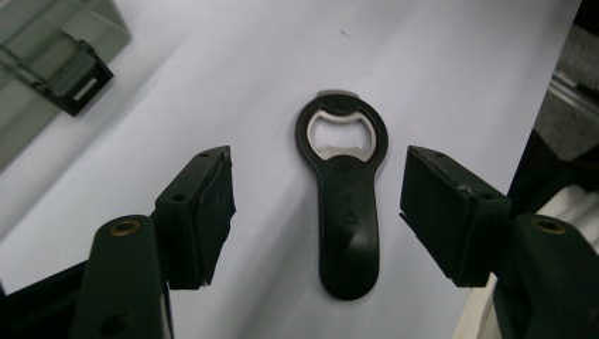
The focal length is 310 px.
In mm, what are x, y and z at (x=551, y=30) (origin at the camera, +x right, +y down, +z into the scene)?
(167, -92, 202)

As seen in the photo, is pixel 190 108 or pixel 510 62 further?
pixel 510 62

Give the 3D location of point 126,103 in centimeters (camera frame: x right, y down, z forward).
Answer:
(-8.3, -3.2, 14.7)

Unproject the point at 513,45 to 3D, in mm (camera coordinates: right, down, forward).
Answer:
(136, -79, 193)

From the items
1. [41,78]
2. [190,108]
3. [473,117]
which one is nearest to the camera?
[41,78]

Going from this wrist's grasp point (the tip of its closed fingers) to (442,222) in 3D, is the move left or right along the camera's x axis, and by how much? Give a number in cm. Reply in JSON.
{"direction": "right", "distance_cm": 3.0}

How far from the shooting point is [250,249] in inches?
5.38

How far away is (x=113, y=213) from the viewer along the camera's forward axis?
133mm

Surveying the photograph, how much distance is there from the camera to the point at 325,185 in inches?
5.57

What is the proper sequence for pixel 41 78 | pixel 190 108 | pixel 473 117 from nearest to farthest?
pixel 41 78 < pixel 190 108 < pixel 473 117

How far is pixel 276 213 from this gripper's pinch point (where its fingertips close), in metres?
0.042

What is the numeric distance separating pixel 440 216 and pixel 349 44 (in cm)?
12.3

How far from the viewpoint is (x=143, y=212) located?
0.441 feet

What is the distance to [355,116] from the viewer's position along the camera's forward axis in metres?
0.160

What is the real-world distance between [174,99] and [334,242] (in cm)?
10.3

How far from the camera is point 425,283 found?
144 millimetres

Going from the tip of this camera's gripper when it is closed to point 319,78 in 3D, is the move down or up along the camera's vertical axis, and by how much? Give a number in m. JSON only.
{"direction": "up", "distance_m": 0.051}

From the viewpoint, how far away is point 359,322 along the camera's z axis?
135mm

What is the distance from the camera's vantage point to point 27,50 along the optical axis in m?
0.108

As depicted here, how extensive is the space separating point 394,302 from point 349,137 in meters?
0.082

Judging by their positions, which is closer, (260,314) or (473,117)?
(260,314)

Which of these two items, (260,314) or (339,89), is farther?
(339,89)

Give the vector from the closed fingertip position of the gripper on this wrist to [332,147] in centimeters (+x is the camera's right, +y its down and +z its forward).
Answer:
(0.7, -1.3, 4.1)

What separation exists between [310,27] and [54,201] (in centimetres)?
15.2

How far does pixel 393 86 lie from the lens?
171 millimetres

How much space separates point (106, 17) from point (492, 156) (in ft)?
0.667

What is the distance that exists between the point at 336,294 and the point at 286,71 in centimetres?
11.4
